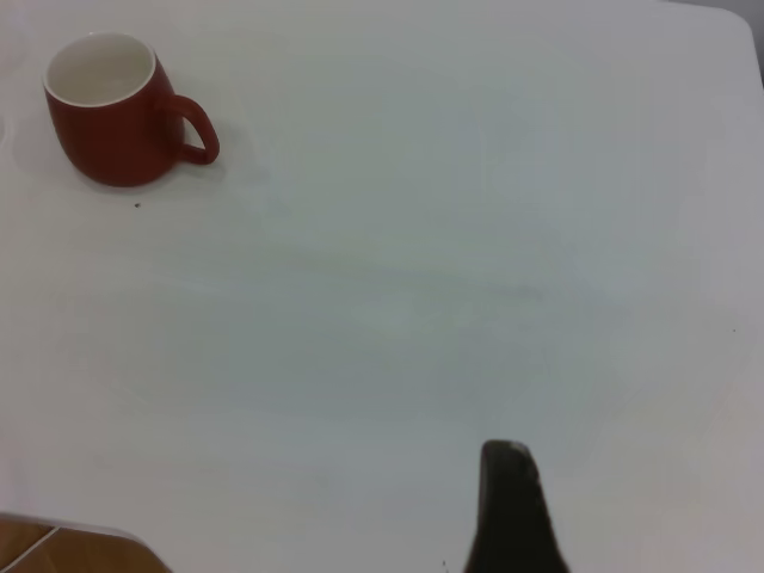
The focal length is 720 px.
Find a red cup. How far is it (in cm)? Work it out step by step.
Position in the image: (114, 108)
Opposite edges: (55, 129), (174, 91)
Size in the image = √((174 − 55)² + (129 − 91)²) = 125 px
True size ≈ 8.9 cm
Distance from the camera = focal length × true size / size in the image = 720 × 8.9 / 125 = 51.3 cm
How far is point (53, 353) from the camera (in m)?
0.511
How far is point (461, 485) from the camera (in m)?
0.467
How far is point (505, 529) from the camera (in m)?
0.097
